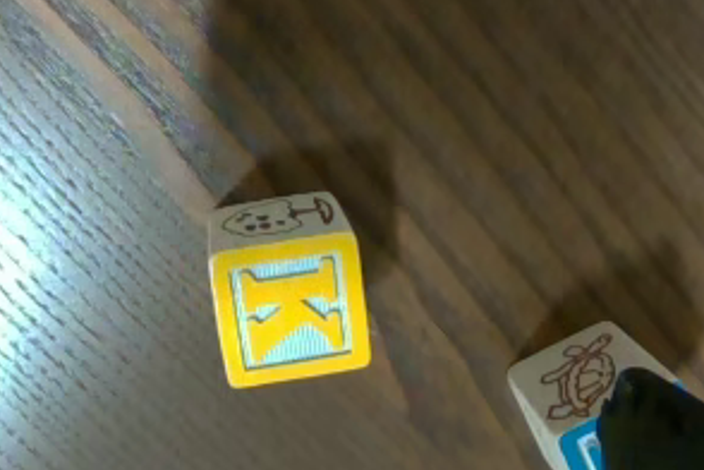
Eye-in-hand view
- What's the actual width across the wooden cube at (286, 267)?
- approximately 1.1in
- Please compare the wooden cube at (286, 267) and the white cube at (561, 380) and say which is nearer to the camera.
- the wooden cube
